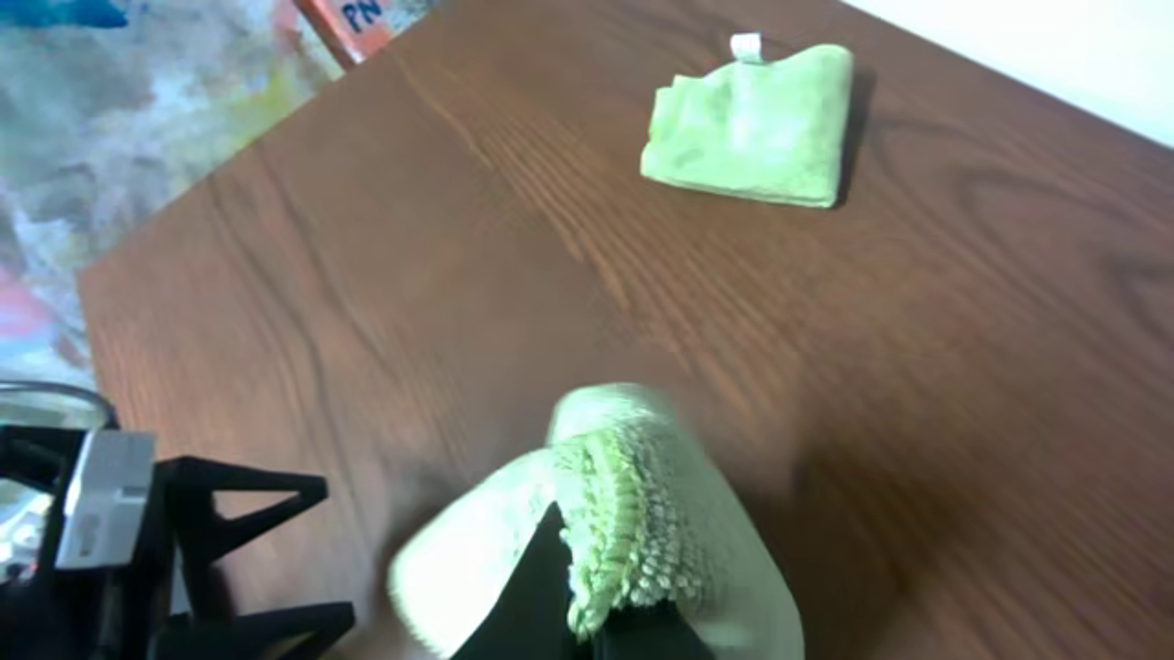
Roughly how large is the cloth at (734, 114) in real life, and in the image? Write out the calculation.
Real span ≈ 15.0 cm
Opposite edges: (656, 105), (845, 129)
Span in the image = sqrt((845 - 656)^2 + (129 - 105)^2) = 191 px
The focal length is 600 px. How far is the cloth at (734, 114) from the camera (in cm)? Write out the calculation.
Distance = focal length * real span / span in the image = 600 * 15.0 / 191 = 47.1 cm
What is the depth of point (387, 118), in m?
0.648
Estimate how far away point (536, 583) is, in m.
0.065
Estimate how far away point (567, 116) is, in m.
0.571
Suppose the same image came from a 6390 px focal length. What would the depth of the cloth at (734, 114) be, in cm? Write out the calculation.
Distance = focal length * real span / span in the image = 6390 * 15.0 / 191 = 501.8 cm
